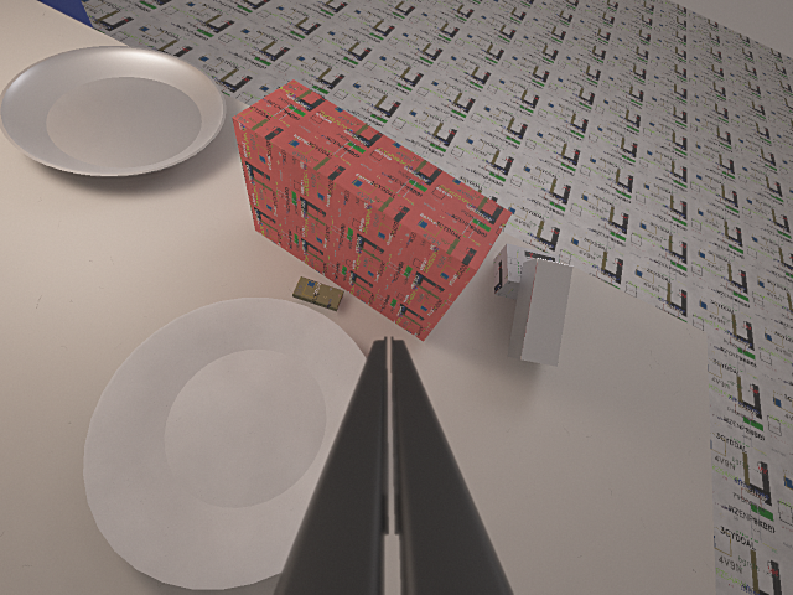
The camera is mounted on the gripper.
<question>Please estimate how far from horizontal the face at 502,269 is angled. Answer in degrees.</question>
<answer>88 degrees</answer>
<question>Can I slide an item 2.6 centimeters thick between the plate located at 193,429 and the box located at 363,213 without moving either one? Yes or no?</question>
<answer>Yes</answer>
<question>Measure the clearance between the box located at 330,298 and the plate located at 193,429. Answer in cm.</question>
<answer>1.9 centimeters</answer>
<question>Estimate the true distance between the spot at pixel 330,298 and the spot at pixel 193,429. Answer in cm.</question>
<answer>18.9 centimeters</answer>
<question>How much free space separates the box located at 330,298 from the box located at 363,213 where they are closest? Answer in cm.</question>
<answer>0.6 centimeters</answer>
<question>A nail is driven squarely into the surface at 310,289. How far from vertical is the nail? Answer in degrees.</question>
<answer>0 degrees</answer>
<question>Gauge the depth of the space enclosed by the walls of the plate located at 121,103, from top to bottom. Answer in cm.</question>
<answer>2.2 centimeters</answer>
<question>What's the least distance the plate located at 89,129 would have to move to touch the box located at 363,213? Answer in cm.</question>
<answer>11.5 centimeters</answer>
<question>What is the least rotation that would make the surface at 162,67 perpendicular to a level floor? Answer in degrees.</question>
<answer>57 degrees</answer>
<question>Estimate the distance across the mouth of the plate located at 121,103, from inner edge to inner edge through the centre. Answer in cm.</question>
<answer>24.4 centimeters</answer>
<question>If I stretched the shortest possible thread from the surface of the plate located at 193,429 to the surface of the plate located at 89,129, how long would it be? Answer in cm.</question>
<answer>19.1 centimeters</answer>
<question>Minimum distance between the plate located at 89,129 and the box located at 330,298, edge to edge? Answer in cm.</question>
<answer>20.9 centimeters</answer>
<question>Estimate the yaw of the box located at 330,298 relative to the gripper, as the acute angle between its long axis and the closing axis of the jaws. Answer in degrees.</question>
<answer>17 degrees</answer>
